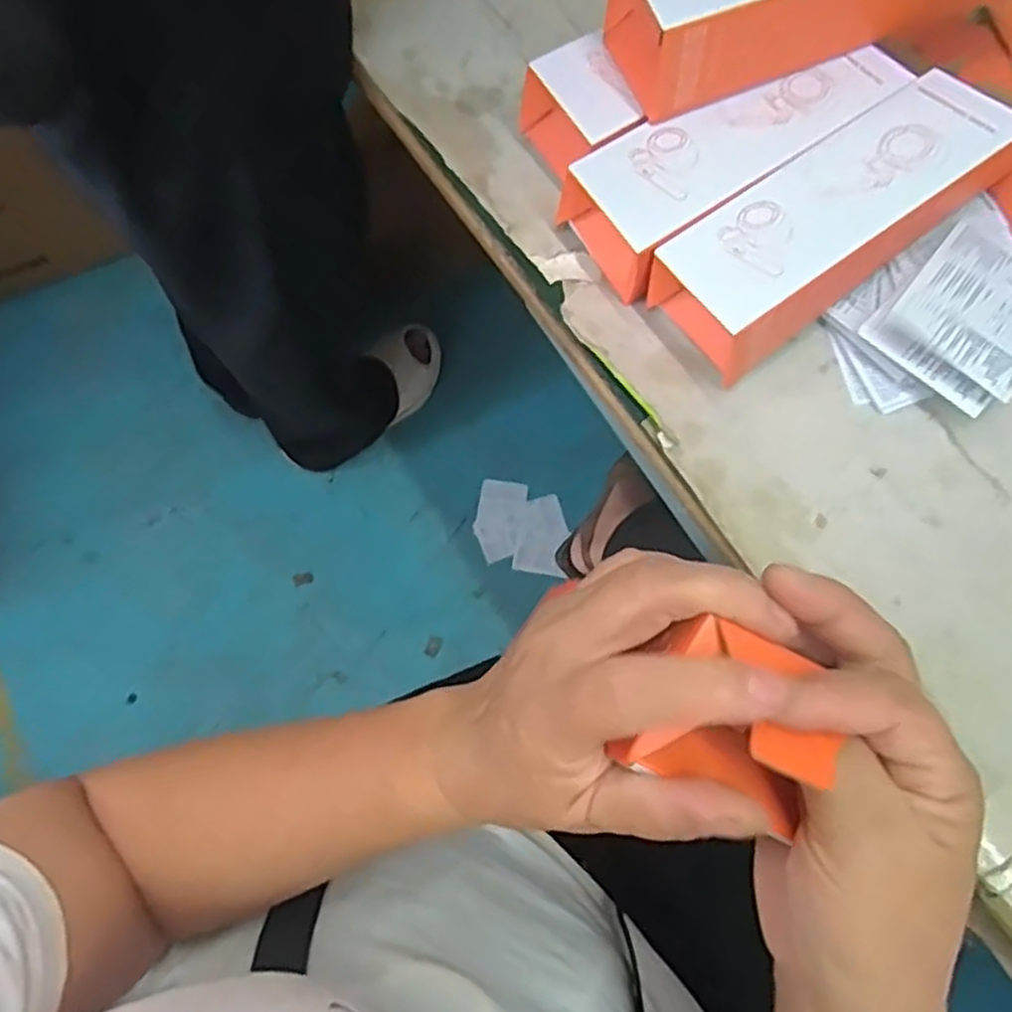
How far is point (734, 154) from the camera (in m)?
0.39
